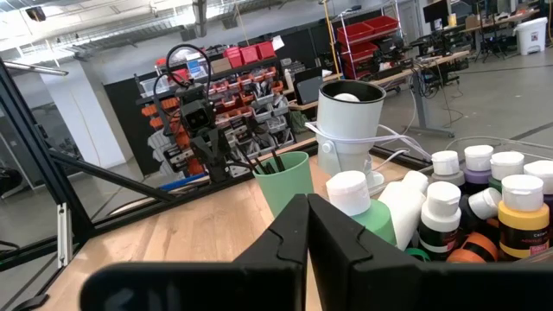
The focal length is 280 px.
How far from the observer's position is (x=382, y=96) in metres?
0.448

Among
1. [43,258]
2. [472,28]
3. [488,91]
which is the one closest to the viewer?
[43,258]

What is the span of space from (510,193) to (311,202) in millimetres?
235

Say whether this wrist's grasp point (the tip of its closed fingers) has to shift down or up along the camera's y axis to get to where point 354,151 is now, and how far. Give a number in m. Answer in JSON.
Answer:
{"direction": "up", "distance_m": 0.028}

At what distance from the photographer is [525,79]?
147.38 inches

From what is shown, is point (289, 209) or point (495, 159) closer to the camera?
point (289, 209)

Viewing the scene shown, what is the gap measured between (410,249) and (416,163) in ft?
0.967

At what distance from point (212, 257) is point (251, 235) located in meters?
0.072

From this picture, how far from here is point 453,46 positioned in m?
2.697

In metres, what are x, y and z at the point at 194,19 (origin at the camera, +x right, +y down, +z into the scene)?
(-1.310, -2.173, 4.421)

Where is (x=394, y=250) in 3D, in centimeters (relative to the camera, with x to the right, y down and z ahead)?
(2.6, 2.1, 6.3)

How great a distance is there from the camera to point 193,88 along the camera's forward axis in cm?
61.5

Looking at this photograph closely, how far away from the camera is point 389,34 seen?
14.819 ft

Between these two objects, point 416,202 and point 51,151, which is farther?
point 51,151

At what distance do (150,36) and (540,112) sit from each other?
16.992ft

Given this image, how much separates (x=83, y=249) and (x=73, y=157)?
0.215 meters

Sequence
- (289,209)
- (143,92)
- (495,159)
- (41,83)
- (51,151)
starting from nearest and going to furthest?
(289,209)
(495,159)
(51,151)
(143,92)
(41,83)

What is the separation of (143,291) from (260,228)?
0.479 m

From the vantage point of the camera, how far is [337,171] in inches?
19.25

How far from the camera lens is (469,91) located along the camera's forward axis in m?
3.992

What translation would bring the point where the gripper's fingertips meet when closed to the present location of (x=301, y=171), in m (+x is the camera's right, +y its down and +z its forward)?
(0.023, 0.002, 0.285)

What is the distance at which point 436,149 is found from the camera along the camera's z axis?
262.3cm

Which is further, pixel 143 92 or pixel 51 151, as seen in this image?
pixel 143 92

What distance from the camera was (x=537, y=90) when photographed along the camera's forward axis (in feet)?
10.610

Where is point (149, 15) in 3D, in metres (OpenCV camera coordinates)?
(-1.950, -2.136, 4.231)

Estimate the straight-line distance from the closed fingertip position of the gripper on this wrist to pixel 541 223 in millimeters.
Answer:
243

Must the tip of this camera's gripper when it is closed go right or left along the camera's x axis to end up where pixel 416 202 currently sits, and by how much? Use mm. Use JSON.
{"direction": "right", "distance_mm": 133}
